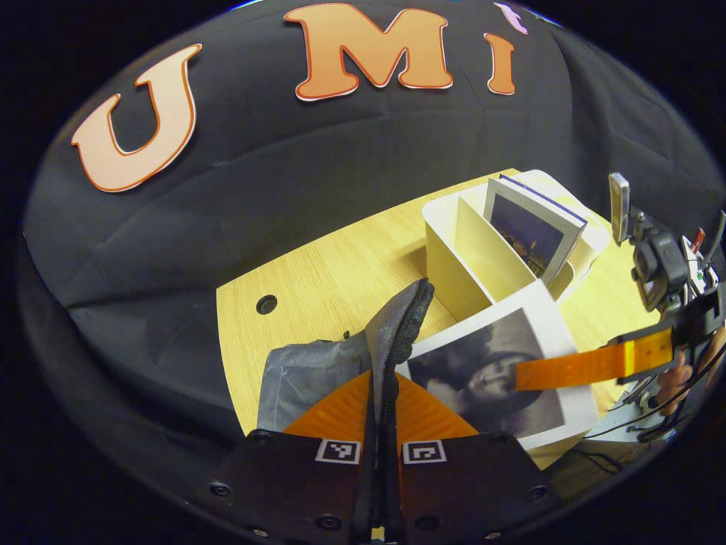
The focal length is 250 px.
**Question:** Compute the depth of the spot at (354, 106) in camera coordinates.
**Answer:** Depth: 371 millimetres.

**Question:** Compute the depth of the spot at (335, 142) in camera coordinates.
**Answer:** Depth: 427 millimetres.

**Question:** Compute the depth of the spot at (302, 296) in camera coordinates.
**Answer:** Depth: 519 millimetres.

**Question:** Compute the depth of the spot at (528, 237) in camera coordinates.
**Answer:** Depth: 294 millimetres.

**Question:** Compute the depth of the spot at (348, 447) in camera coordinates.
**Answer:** Depth: 63 millimetres.

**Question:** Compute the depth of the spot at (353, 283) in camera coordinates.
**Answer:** Depth: 518 millimetres.

